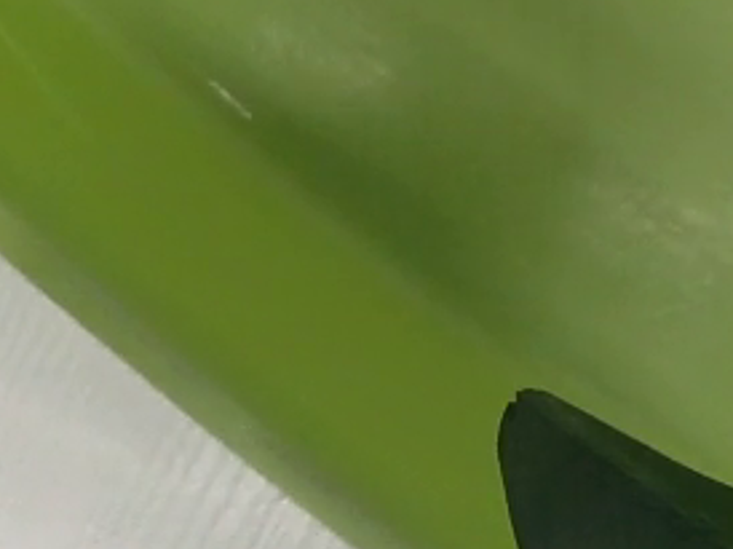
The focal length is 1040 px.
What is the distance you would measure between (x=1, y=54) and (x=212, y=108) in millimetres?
51

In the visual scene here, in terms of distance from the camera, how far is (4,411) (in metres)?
0.26

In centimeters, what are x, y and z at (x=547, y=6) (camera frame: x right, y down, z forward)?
(3.8, -5.8, 23.2)

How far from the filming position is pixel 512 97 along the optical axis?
0.24 metres

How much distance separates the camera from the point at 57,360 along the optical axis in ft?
0.85

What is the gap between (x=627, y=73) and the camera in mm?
235

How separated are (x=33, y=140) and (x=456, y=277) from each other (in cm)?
10.3

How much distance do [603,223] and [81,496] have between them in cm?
14.6

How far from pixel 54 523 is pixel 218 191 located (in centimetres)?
10.6

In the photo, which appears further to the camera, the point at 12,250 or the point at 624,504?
the point at 12,250

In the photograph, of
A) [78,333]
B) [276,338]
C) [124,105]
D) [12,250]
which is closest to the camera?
[12,250]

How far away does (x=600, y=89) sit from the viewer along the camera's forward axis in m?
0.24

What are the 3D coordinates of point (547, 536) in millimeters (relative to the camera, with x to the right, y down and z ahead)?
(22, 33, 134)

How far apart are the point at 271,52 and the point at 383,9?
2.7 cm

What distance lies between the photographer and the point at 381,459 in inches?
7.42

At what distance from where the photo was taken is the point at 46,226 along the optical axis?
0.562ft

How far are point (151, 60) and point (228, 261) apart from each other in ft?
0.20

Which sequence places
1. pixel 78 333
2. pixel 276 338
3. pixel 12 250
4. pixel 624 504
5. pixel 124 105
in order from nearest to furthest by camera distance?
1. pixel 624 504
2. pixel 12 250
3. pixel 276 338
4. pixel 124 105
5. pixel 78 333

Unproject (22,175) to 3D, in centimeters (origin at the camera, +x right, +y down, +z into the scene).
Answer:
(-6.1, -1.8, 17.8)

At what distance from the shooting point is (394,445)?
19.6cm

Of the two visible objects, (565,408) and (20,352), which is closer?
(565,408)

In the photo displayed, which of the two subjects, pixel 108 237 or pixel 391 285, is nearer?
pixel 108 237

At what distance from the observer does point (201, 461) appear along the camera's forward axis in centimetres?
26.1
